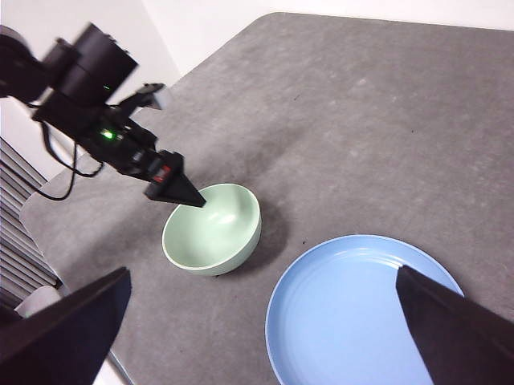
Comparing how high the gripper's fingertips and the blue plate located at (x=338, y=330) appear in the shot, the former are higher.
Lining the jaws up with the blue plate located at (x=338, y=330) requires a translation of 8 centimeters to the right and 20 centimeters down.
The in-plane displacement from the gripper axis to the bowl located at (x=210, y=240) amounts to 8 centimeters to the left and 18 centimeters down.
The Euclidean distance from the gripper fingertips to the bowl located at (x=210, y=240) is 41 centimeters.
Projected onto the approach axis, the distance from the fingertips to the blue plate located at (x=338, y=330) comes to 20 centimeters.
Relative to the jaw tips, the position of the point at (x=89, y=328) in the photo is lower.
